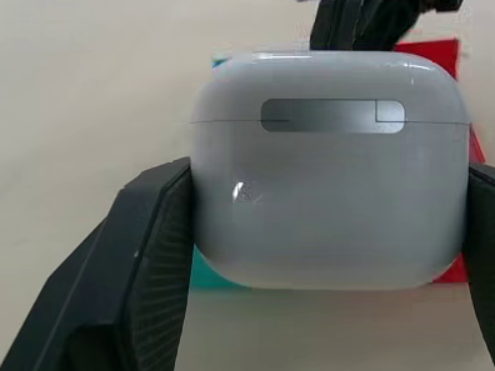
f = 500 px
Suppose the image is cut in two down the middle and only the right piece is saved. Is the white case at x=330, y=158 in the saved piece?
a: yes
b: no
a: yes
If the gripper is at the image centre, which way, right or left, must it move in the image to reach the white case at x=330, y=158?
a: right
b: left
a: right
